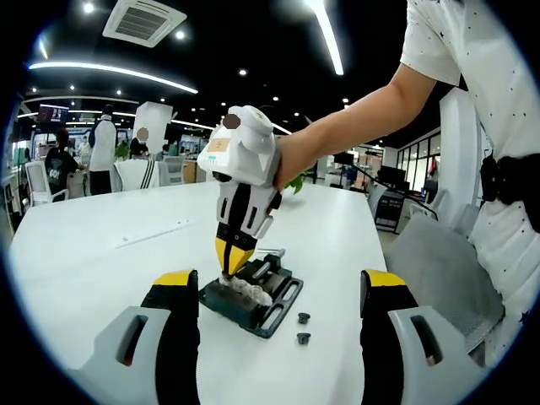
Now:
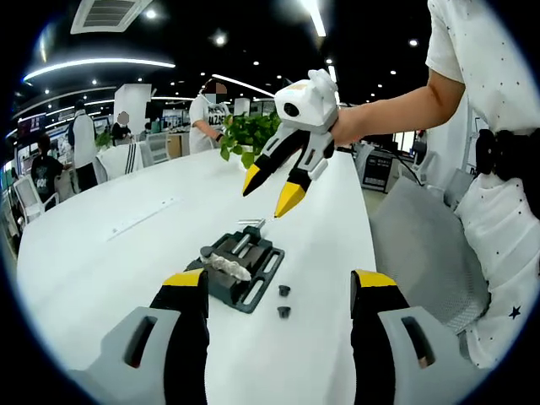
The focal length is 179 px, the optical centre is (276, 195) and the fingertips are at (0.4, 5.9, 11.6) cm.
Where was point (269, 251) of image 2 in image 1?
[288, 281]
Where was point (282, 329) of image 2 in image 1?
[300, 355]
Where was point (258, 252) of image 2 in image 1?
[278, 280]
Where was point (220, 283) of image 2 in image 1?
[241, 306]
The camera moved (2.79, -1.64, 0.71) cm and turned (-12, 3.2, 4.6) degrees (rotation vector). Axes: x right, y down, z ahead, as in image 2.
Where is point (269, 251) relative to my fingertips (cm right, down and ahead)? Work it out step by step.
In image 1: (288, 281)
Lens distortion: too large to triangulate
Depth by eye ≈ 32.7 cm
Right of the camera ≈ -1.3 cm
Down from the camera ≈ 10.6 cm
Offset = (right, down, depth) − fingertips = (-1.3, 10.6, 32.7) − (0.4, 5.9, 11.6) = (-1.7, 4.7, 21.1) cm
Would closing now pinch that exact spot? no
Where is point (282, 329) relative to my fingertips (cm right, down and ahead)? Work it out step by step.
In image 1: (300, 355)
Lens distortion: too large to triangulate
Depth by eye ≈ 18.9 cm
Right of the camera ≈ 0.8 cm
Down from the camera ≈ 17.8 cm
Offset = (right, down, depth) − fingertips = (0.8, 17.8, 18.9) − (0.4, 5.9, 11.6) = (0.4, 11.9, 7.3) cm
Would closing now pinch that exact spot? no
